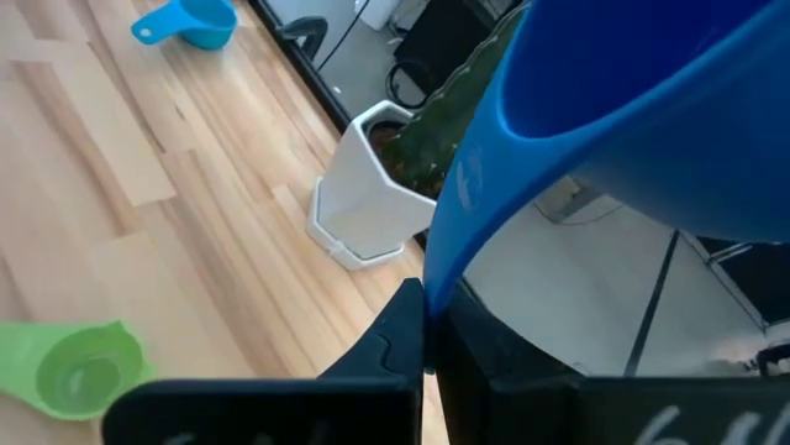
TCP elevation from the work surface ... 28.3 cm
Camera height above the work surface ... 35.9 cm
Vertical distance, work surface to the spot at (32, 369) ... 2.8 cm
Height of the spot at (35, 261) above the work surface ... 0.0 cm
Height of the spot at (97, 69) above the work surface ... 0.0 cm
